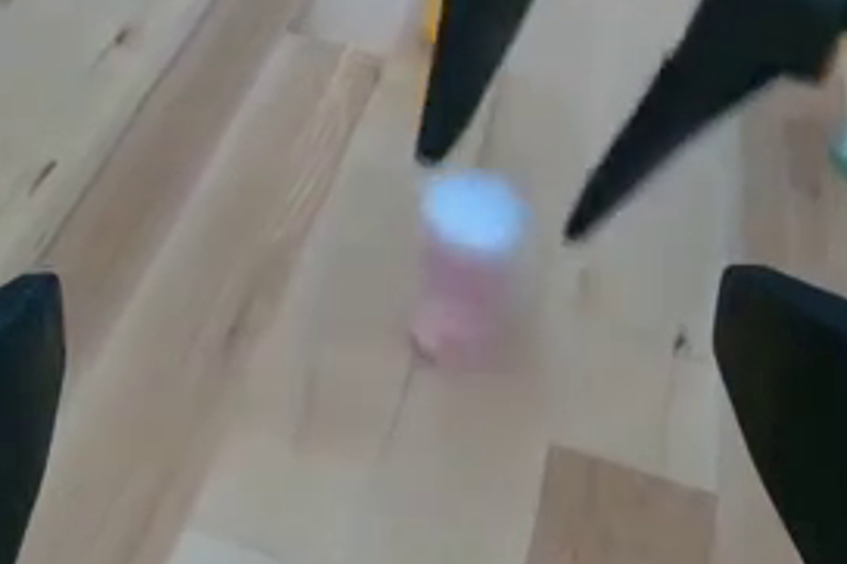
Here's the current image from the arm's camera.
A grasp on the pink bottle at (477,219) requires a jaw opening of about 0.9 inches.
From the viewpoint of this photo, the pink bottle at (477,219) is 10.5 inches away.
